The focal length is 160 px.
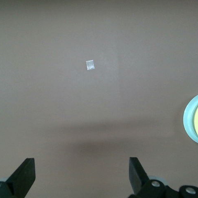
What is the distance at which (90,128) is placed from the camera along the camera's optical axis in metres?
0.538

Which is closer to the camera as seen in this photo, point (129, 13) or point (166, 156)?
point (129, 13)

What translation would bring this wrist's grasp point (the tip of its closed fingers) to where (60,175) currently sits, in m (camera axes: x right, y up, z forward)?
(-0.120, -0.205, 0.389)

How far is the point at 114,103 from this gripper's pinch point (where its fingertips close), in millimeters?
377

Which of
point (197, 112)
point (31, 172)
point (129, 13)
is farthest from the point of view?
point (129, 13)

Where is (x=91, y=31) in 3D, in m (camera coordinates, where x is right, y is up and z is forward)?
(-0.024, 0.218, 0.513)

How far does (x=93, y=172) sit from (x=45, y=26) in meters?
0.519

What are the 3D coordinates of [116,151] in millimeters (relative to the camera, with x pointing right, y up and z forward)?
(59, -177, 543)

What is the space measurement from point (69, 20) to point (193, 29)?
0.390 metres

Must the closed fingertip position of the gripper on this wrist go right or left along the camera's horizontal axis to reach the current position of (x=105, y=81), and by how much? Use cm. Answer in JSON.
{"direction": "right", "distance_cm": 3.9}

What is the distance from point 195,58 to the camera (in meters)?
0.517

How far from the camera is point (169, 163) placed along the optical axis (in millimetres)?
544

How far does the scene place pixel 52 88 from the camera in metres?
0.529

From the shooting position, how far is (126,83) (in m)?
0.525

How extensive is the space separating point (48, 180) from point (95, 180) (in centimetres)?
16.6

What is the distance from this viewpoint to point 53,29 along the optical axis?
514 mm

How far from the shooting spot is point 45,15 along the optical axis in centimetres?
51.1

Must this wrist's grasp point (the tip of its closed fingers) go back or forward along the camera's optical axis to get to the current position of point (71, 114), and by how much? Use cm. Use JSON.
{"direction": "forward", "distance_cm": 37.2}

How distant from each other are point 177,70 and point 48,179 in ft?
1.870

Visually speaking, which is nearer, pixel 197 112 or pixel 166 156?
pixel 197 112

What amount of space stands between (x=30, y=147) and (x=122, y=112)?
34.3 cm

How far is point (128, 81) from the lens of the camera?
0.524 meters

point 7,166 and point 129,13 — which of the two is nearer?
point 129,13

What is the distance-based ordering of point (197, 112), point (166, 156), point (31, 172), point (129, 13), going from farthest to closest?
point (166, 156) > point (129, 13) > point (197, 112) > point (31, 172)

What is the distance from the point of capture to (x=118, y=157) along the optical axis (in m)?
0.545

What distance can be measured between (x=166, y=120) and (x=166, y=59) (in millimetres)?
196

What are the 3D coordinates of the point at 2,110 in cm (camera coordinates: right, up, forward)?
(-33.6, -4.1, 53.7)
